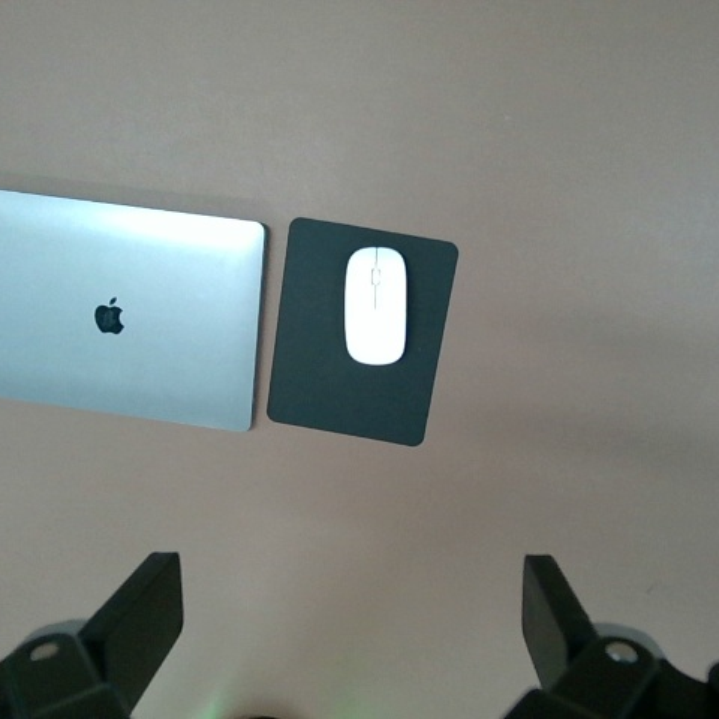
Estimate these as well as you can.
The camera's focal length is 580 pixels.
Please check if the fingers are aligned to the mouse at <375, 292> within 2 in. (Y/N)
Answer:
N
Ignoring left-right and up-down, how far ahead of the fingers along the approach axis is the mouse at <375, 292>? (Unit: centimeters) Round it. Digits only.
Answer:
39
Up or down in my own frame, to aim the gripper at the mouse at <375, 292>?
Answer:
up
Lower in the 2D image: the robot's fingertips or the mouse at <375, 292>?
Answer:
the robot's fingertips
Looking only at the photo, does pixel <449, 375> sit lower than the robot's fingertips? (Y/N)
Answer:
N
